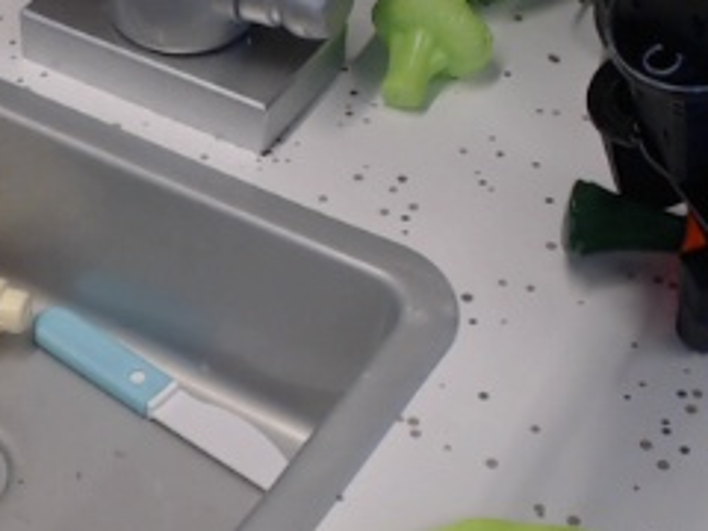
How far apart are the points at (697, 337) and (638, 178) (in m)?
0.06
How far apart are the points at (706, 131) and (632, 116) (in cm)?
5.6
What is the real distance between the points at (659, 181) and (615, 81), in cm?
4.6
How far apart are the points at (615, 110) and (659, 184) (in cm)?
4.4
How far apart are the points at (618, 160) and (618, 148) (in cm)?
0.6
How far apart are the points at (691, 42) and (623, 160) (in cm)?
9.8
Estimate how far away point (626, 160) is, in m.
0.49
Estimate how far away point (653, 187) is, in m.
0.51
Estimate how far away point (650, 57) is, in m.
0.40
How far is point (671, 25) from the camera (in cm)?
39.5
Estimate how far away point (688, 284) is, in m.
0.45
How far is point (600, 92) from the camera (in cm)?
47.8
